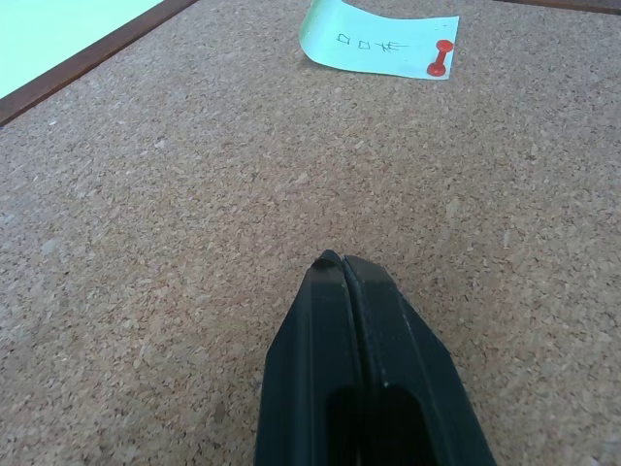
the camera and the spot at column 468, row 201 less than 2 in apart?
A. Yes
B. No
B
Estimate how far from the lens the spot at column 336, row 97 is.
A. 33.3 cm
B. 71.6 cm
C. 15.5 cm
C
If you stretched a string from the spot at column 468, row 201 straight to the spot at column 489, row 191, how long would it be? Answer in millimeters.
8 mm.
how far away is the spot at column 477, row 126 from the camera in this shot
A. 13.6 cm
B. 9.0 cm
A
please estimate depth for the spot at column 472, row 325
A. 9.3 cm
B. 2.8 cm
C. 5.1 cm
A
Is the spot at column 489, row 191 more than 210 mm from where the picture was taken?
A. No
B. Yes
A
